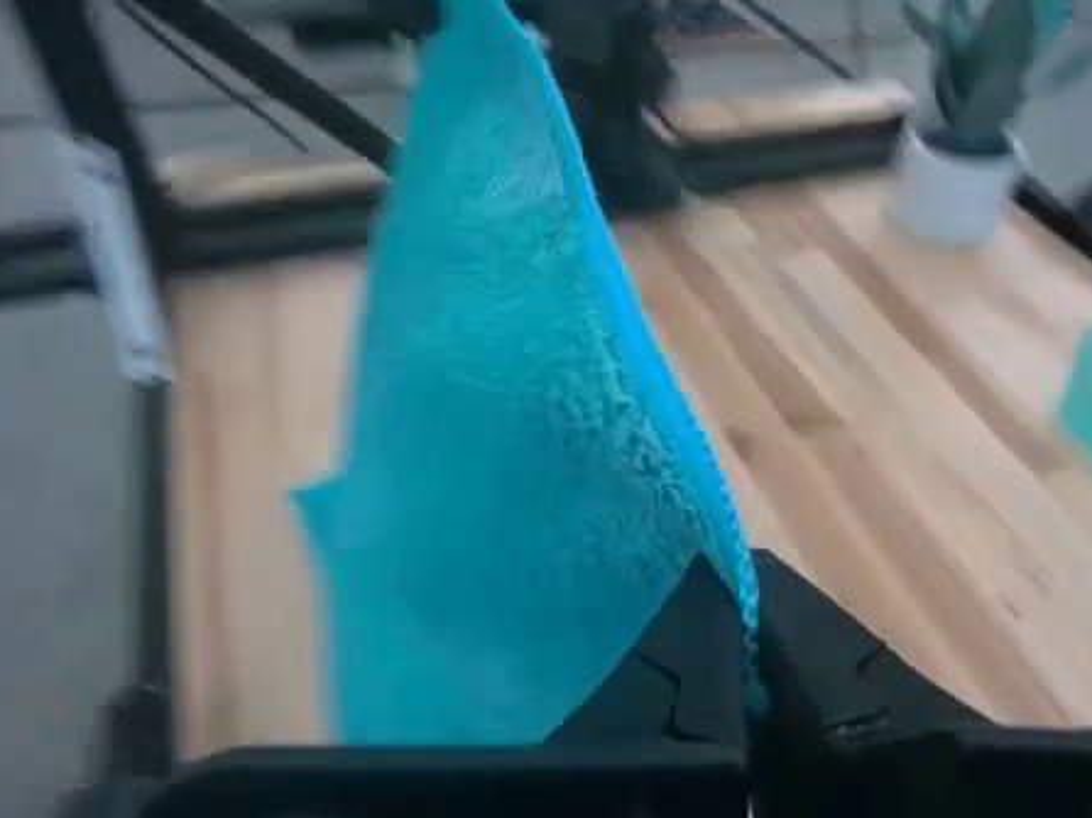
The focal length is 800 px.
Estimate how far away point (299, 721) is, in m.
0.367
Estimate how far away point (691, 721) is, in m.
0.062
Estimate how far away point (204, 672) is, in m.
0.380
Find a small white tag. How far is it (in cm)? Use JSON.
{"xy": [94, 172], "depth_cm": 50.0}
